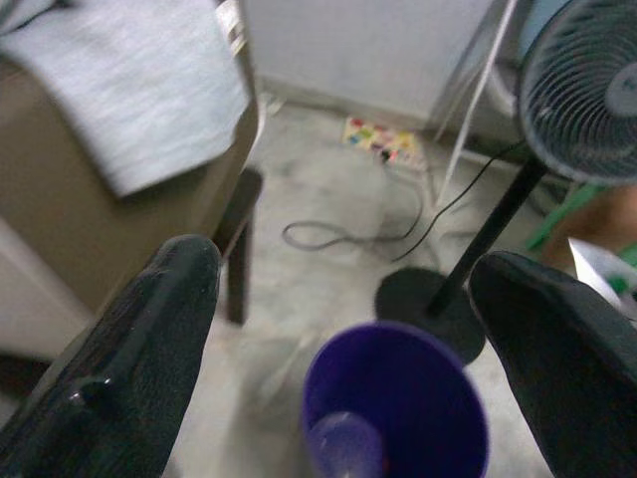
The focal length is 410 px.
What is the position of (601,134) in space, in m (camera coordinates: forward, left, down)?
(0.522, -0.370, -0.135)

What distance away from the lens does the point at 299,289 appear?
3.382ft

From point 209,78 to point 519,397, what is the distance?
268 millimetres

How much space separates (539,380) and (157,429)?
0.227ft

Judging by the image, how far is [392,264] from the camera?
3.743ft

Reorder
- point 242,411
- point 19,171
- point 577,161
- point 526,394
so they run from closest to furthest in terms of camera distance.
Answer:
point 526,394
point 19,171
point 577,161
point 242,411

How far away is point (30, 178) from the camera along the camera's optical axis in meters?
0.193

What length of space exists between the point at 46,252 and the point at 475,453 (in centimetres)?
58.4

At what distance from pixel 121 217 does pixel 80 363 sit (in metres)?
0.218

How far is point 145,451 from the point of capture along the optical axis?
0.216 feet

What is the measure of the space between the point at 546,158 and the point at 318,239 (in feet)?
2.230

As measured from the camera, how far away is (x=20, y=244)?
0.192m

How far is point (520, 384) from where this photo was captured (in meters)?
0.082

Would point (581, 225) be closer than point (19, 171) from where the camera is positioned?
No

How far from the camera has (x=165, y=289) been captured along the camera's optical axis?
0.236ft

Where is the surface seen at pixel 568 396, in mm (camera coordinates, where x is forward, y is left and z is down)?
(67, -42, 27)

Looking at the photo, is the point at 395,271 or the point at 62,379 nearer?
the point at 62,379

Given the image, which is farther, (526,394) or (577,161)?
(577,161)

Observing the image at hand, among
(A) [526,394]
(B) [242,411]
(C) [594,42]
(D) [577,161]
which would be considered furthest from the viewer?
(B) [242,411]

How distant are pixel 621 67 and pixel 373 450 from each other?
0.751 m

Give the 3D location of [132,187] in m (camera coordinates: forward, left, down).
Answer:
(0.229, 0.105, -0.029)

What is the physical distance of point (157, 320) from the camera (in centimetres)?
6.5

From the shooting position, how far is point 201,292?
86 millimetres
